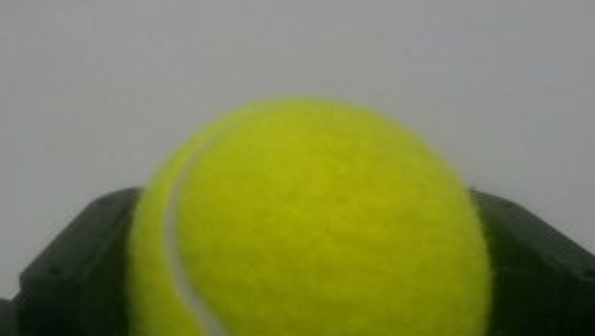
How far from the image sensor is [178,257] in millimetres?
72

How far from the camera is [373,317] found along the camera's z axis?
0.230 ft

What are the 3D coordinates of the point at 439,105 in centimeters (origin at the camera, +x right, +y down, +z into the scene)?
(5.6, -2.5, 19.3)

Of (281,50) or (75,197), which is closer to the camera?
(75,197)

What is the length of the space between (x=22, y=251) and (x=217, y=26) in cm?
12.5

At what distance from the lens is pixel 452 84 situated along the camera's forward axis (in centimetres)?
20.2

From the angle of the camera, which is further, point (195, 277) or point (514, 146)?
point (514, 146)

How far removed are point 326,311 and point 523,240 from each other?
0.037 m

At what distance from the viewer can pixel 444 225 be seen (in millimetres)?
80

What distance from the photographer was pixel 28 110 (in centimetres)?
16.5

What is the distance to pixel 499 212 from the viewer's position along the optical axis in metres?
0.090

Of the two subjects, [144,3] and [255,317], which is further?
[144,3]

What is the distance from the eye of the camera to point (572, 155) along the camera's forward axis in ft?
0.605

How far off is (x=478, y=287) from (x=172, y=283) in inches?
2.02

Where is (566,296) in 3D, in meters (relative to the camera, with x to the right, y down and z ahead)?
(0.039, 0.019, 0.071)

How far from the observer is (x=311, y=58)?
0.659 feet

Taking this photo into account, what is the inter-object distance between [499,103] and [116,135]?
0.152m

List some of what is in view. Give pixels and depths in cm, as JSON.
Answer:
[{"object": "yellow tennis ball", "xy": [309, 272], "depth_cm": 7.0}]
